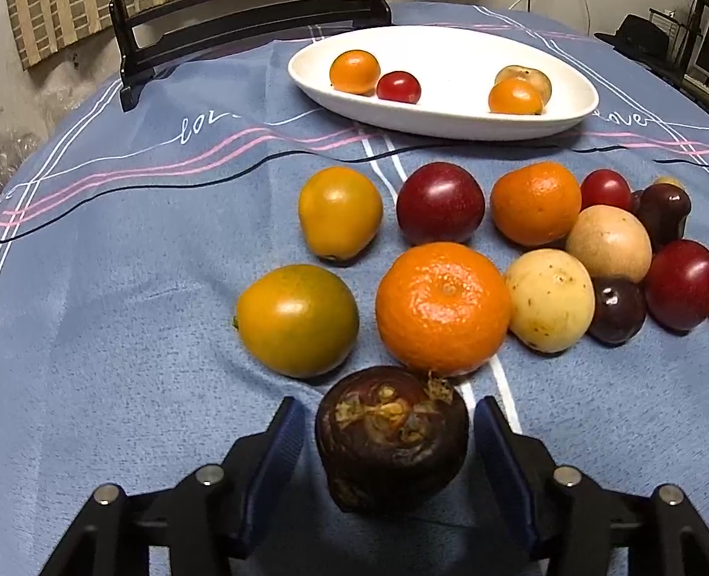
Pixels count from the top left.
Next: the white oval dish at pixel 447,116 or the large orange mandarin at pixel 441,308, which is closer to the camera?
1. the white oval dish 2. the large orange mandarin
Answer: 2. the large orange mandarin
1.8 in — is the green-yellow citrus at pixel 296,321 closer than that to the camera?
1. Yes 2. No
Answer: 2. No
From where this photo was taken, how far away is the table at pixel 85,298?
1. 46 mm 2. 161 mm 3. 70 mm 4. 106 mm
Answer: 2. 161 mm
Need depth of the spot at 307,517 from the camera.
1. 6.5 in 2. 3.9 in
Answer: 2. 3.9 in
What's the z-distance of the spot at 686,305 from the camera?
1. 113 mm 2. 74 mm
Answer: 1. 113 mm
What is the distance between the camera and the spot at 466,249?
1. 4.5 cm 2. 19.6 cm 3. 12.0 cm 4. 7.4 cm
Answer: 3. 12.0 cm
